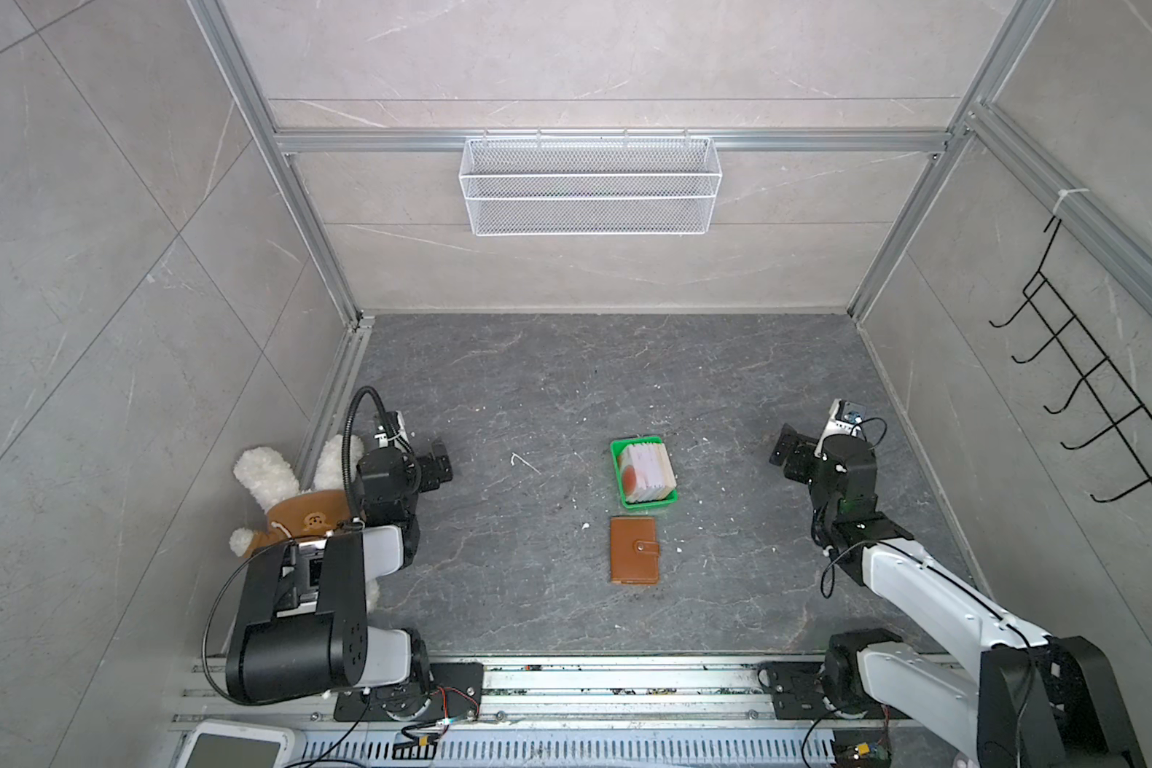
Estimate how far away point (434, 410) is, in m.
1.069
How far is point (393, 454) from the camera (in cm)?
73.8
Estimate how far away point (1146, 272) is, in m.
0.610
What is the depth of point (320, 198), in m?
1.043
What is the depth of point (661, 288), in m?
1.224
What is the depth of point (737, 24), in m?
0.809
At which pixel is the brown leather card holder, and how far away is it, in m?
(634, 548), 0.864 m
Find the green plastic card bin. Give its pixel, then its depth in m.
(616, 446), 0.968 m
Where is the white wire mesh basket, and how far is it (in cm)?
(500, 196), 95.5 cm
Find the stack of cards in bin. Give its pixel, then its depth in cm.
(646, 469), 92.2 cm
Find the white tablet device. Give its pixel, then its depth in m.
(219, 742), 0.665 m
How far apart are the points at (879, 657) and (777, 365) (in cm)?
62.4
